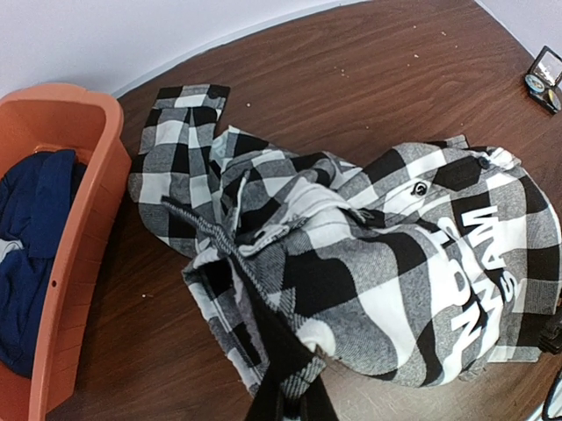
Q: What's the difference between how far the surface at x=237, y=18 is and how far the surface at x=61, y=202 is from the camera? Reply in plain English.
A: The depth offset of the surface at x=237, y=18 relative to the surface at x=61, y=202 is 4.6 inches.
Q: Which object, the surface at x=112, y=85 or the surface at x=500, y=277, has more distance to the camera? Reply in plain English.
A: Looking at the surface at x=112, y=85 and the surface at x=500, y=277, the one further back is the surface at x=112, y=85.
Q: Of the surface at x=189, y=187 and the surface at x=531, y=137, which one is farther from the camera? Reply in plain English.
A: Checking the surface at x=531, y=137 against the surface at x=189, y=187, the farther from the camera turns out to be the surface at x=531, y=137.
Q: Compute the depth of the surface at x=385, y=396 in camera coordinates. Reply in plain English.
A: The surface at x=385, y=396 is at a depth of 10.5 inches.
